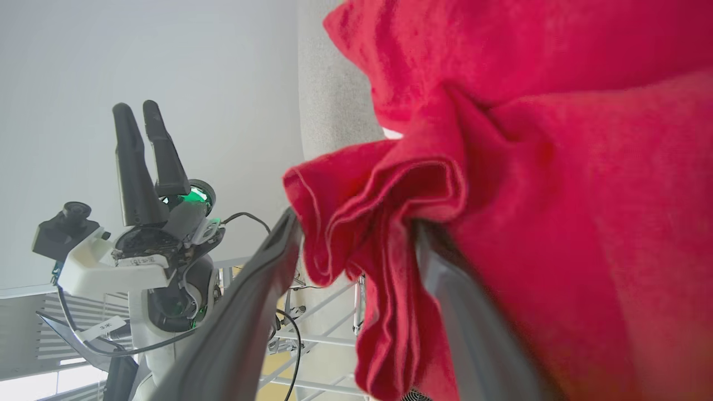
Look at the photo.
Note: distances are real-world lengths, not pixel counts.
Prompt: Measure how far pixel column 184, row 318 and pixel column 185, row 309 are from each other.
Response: 1.2 centimetres.

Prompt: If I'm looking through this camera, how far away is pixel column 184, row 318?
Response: 33.6 centimetres.

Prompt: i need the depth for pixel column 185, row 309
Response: 33.7 centimetres.

